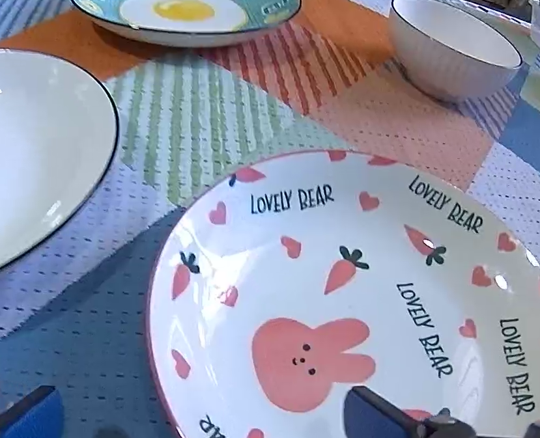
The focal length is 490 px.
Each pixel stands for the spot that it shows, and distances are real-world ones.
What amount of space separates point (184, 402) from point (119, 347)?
0.054 meters

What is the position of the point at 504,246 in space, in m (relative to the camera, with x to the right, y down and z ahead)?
(0.127, 0.012, 0.241)

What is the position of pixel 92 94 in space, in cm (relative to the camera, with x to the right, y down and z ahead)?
(-9.8, -7.3, 25.7)

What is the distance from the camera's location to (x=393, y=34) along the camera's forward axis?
37.4cm

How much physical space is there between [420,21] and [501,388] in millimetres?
325

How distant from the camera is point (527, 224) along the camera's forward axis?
1.009ft

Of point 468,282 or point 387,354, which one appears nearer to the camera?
point 387,354

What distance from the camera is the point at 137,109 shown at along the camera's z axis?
0.998ft

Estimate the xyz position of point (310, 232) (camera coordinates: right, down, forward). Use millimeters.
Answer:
(20, 7, 243)

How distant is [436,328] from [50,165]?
0.218m

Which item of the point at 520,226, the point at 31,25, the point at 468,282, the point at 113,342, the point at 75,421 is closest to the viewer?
the point at 75,421

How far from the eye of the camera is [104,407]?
173 millimetres

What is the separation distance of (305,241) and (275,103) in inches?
5.23

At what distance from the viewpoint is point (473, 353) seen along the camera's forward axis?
0.217 m

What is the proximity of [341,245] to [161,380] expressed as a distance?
12.4 cm

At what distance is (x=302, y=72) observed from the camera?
37.2cm

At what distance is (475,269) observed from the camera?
0.245 m

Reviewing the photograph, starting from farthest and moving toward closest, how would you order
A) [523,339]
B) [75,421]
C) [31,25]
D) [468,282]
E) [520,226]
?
[31,25] > [520,226] > [468,282] > [523,339] > [75,421]

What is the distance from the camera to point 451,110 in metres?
0.385

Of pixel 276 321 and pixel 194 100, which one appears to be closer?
pixel 276 321

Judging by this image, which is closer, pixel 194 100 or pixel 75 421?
pixel 75 421

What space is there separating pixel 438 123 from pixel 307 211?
0.594 feet

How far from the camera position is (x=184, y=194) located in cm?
26.0
